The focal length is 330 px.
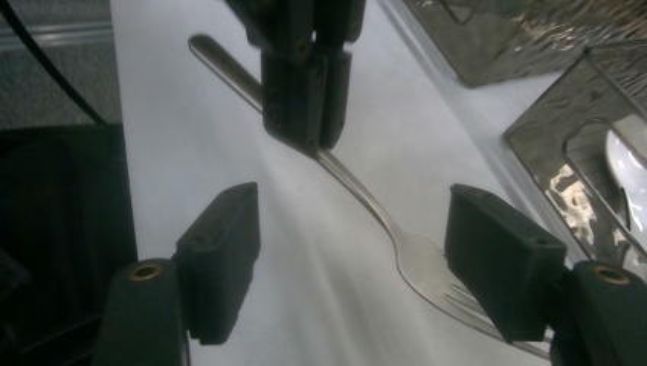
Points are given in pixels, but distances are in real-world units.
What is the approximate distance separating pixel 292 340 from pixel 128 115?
0.159 meters

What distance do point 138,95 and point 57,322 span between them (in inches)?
5.49

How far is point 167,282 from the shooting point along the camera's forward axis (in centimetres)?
6.0

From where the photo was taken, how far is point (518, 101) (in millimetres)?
268

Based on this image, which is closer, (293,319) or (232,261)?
(232,261)

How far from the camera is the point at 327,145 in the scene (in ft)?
0.453

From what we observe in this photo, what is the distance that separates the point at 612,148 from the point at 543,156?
0.037 metres

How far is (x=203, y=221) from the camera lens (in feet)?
0.249

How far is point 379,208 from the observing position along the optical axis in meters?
0.186

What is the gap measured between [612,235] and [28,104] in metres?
1.221

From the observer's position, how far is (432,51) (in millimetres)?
280

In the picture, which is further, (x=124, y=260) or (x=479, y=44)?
(x=479, y=44)

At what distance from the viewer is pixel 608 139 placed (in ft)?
0.587

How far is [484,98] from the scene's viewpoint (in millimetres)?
263

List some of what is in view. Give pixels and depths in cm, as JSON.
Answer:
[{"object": "desk", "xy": [189, 153], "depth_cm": 19.2}]

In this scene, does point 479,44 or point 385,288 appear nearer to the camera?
point 385,288

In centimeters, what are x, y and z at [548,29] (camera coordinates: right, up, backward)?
(15.8, 10.7, -23.0)

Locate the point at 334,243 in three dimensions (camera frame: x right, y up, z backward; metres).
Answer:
(0.006, -0.033, -0.181)
